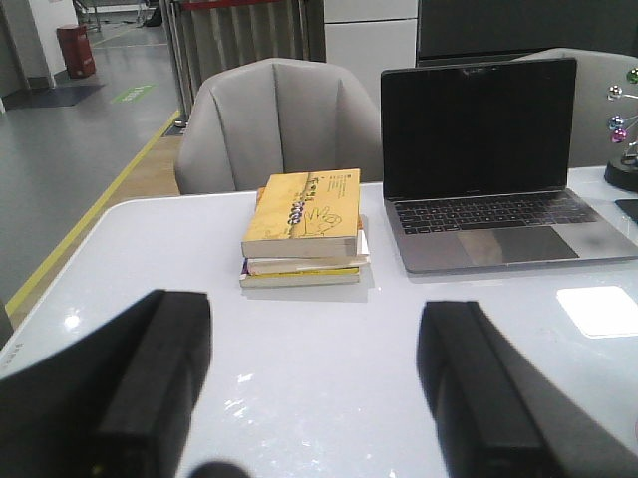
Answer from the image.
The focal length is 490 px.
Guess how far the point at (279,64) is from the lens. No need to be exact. Estimated at 45 inches.
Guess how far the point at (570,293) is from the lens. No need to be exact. Estimated at 23 inches.
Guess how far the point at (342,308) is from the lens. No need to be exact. Estimated at 23 inches.
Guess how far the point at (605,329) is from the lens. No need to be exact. Estimated at 21 inches.
